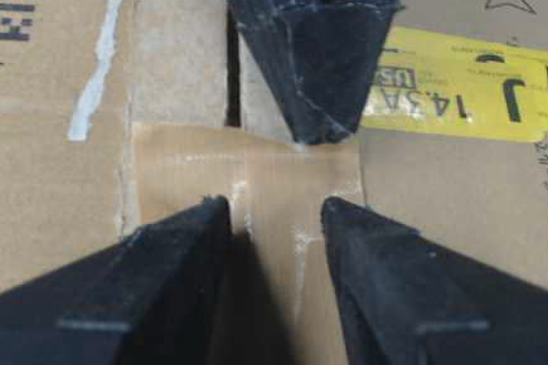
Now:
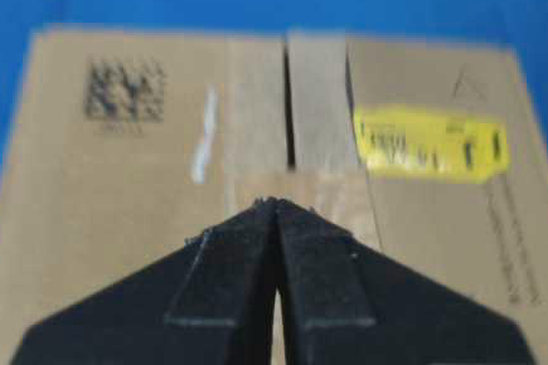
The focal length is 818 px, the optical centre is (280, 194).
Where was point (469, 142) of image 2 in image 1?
[512, 80]
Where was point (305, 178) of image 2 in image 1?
[255, 134]
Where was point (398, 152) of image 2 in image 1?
[404, 92]
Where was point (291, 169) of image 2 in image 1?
[233, 121]
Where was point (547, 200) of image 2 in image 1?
out of view
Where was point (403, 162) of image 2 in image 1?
[412, 107]
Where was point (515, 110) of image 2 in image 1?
out of view
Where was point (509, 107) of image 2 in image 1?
out of view
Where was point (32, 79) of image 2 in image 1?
out of view
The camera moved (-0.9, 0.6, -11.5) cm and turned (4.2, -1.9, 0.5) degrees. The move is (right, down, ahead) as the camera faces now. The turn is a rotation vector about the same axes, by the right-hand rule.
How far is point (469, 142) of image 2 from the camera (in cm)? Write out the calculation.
In image 1: (512, 80)
Lens distortion: small
With the camera's turn undone = (512, 80) rotated by (-4.2, 1.9, -0.5) degrees = (539, 138)
Disparity in x = 539 − 469 = 70 px
Pixels from centre = 539 − 280 = 259 px
Depth = (focal length × move right − pixels from centre × move ahead) ÷ disparity = (818 × (-0.9) − 259 × (-11.5)) ÷ 70 = (-736.2 − (-2978.5)) ÷ 70 = 2242.3 ÷ 70 = 32.0 cm
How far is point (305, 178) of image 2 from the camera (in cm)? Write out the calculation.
In image 1: (255, 134)
Lens distortion: small
With the camera's turn undone = (255, 134) rotated by (-4.2, 1.9, -0.5) degrees = (282, 194)
Disparity in x = 282 − 305 = -23 px
Pixels from centre = 282 − 280 = 2 px
Depth = (focal length × move right − pixels from centre × move ahead) ÷ disparity = (818 × (-0.9) − 2 × (-11.5)) ÷ (-23) = (-736.2 − (-23)) ÷ (-23) = -713.2 ÷ (-23) = 31.0 cm
